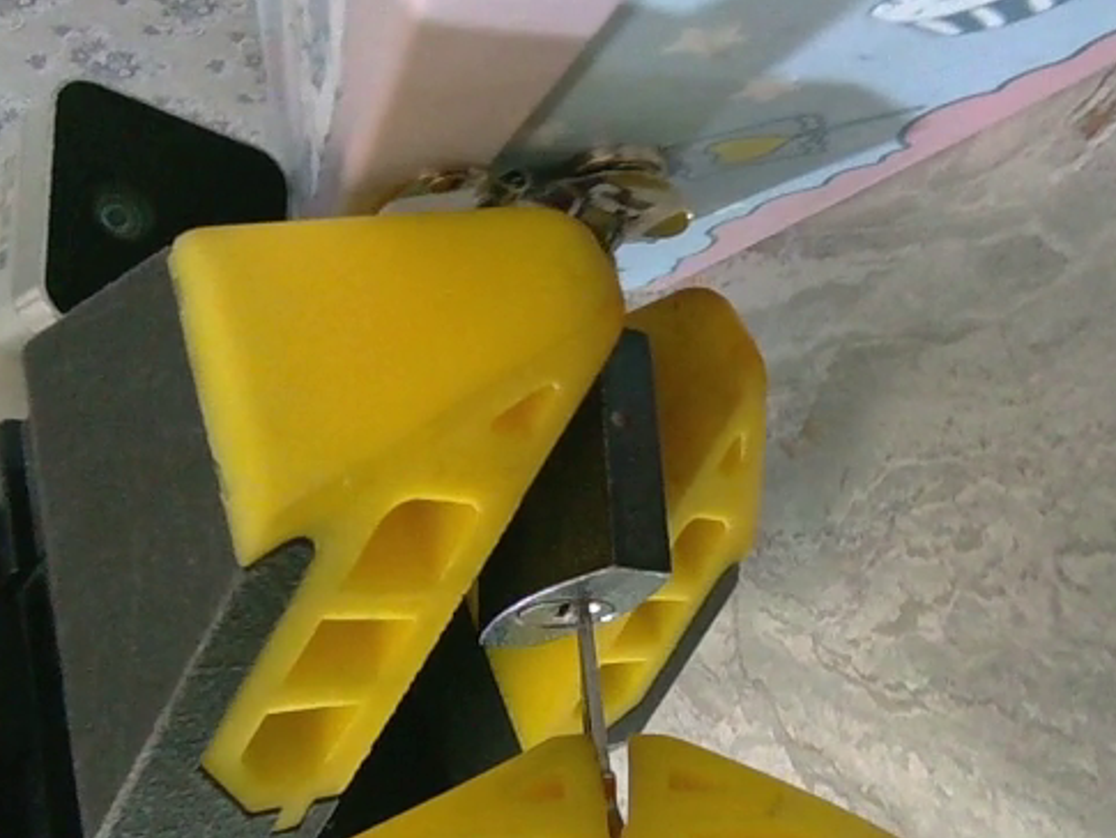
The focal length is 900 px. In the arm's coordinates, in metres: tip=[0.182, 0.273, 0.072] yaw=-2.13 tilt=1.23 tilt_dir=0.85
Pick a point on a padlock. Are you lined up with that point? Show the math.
Padlock: pixel (606, 482)
Where the gripper would land if lowered vertically: (613, 788)
Error right in the image: about -0.008 m
Error up in the image: about 0.030 m
Image right, in the arm's axes = (cos(yaw), sin(yaw)) = (cos(-2.13), sin(-2.13)) = (-0.531, -0.848)
Image up, in the arm's axes = (-sin(yaw), cos(yaw)) = (0.848, -0.531)
Move = error right * image right + error up * image up = -0.008 * (-0.531, -0.848) + 0.030 * (0.848, -0.531) = (0.030, -0.009) m
Target = tip + move = (0.182, 0.273) + (0.030, -0.009) = (0.212, 0.264) m
Length of the move = sqrt(0.030^2 + (-0.009)^2) = 0.031 m
Lined up (within 0.02 m)? 0.031 >= 0.02, so no
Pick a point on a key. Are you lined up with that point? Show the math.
Key: pixel (592, 689)
Where the gripper would land if lowered vertically: (613, 788)
Error right in the image: about -0.006 m
Error up in the image: about 0.008 m
Image right, in the arm's axes = (cos(yaw), sin(yaw)) = (cos(-2.13), sin(-2.13)) = (-0.531, -0.848)
Image up, in the arm's axes = (-sin(yaw), cos(yaw)) = (0.848, -0.531)
Move = error right * image right + error up * image up = -0.006 * (-0.531, -0.848) + 0.008 * (0.848, -0.531) = (0.010, 0.001) m
Target = tip + move = (0.182, 0.273) + (0.010, 0.001) = (0.192, 0.274) m
Length of the move = sqrt(0.010^2 + 0.001^2) = 0.010 m
Lined up (within 0.02 m)? 0.010 < 0.02, so yes
